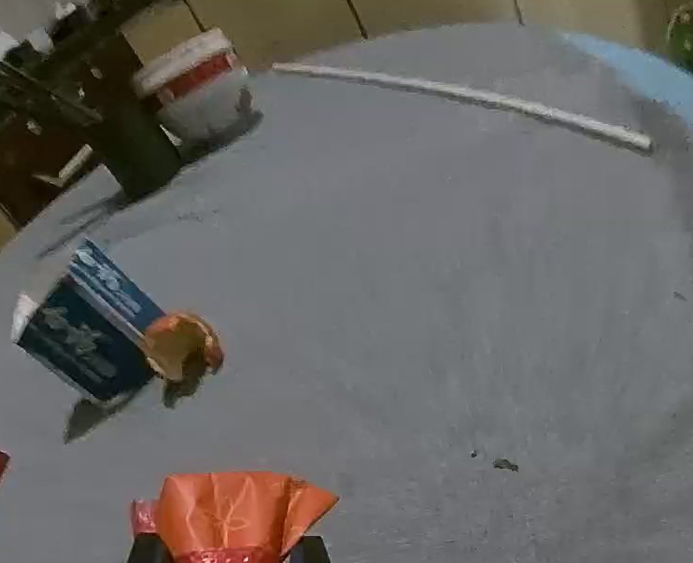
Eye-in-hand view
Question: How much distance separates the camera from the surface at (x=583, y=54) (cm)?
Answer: 48.3 centimeters

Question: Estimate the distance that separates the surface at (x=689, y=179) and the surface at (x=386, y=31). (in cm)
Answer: 134.1 centimeters

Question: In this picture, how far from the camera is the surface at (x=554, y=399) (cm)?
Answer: 23.3 centimeters

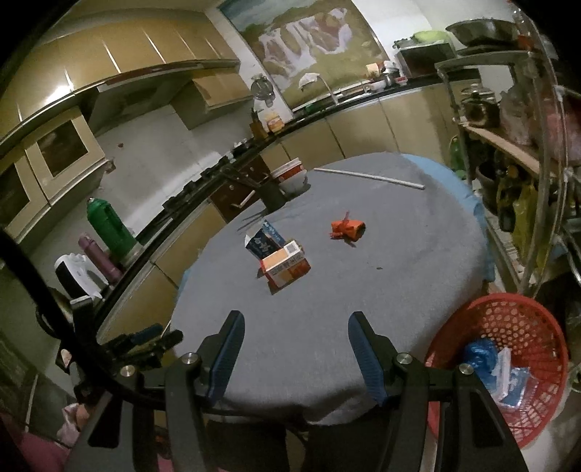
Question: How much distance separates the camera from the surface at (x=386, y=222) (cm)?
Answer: 41.4 centimeters

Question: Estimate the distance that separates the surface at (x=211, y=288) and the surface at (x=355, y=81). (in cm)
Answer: 208.2 centimeters

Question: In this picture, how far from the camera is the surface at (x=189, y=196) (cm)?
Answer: 110.7 centimeters

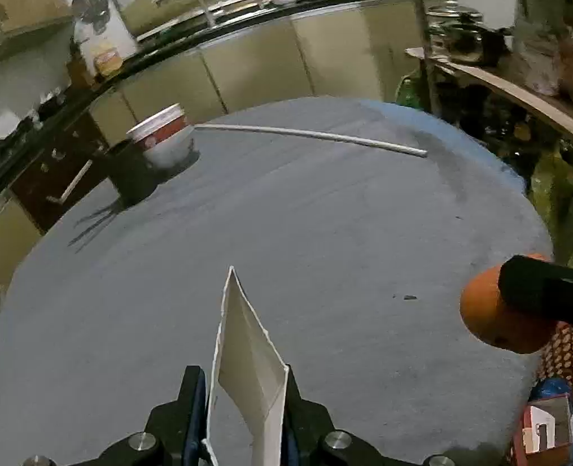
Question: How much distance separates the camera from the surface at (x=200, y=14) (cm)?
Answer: 172.3 centimeters

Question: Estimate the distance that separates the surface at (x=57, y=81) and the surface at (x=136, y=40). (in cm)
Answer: 56.8 centimeters

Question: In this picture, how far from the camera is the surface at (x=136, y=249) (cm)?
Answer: 47.5 centimeters

